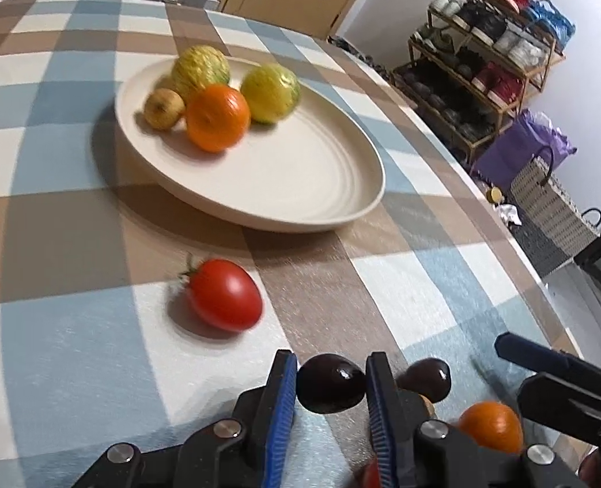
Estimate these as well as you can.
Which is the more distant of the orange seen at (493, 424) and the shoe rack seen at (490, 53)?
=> shoe rack
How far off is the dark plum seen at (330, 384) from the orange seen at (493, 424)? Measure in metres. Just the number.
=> 0.072
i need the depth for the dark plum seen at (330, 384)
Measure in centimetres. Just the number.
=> 12.1
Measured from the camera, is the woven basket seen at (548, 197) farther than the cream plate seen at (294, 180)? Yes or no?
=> yes
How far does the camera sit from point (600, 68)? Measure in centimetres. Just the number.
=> 103.0
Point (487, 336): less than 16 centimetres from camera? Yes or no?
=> no
